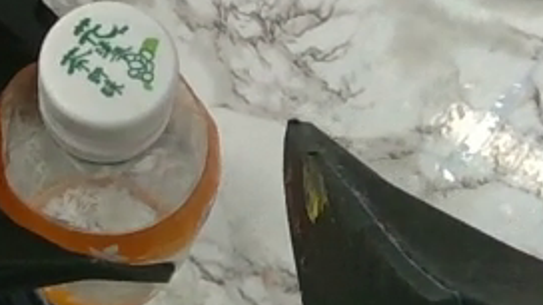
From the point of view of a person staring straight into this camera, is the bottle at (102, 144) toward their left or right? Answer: Right.
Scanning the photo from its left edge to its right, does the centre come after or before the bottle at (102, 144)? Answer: After.
